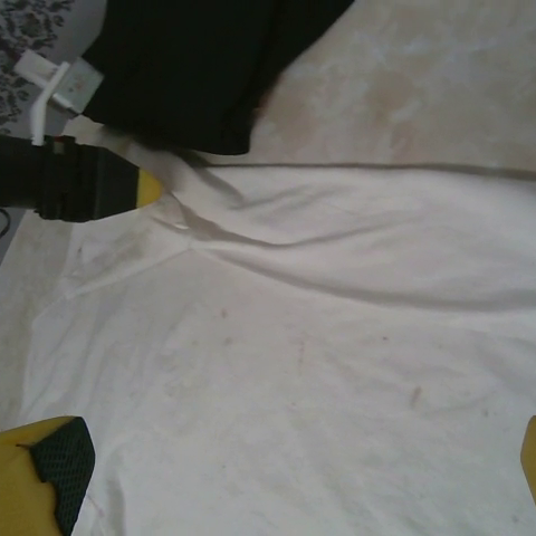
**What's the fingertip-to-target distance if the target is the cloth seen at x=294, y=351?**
234 mm

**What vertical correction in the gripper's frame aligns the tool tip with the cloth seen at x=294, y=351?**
down by 122 mm

